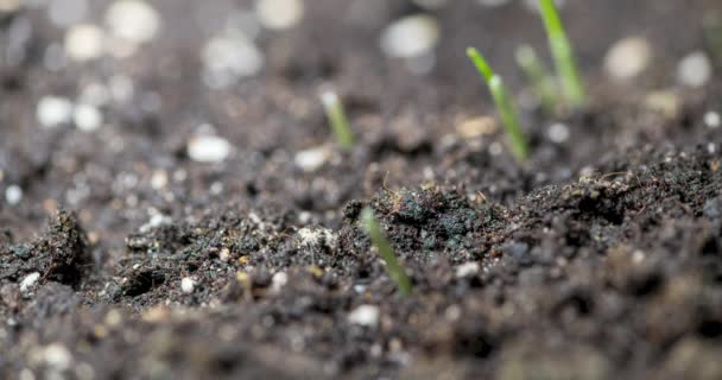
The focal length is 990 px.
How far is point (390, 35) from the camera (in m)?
0.125
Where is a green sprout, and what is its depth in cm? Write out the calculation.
Position in the image: (501, 105)
Endpoints: (473, 48), (526, 157)
Span in the image = √((526 - 473)² + (157 - 48)²) = 121 px
Real span ≈ 1.2 cm
Distance from the camera = focal length · real span / span in the image = 990 · 1.2 / 121 = 9.8 cm
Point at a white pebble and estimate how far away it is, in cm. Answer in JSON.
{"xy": [229, 61], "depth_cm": 11.9}
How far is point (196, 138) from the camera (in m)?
0.105
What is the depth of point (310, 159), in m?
0.101
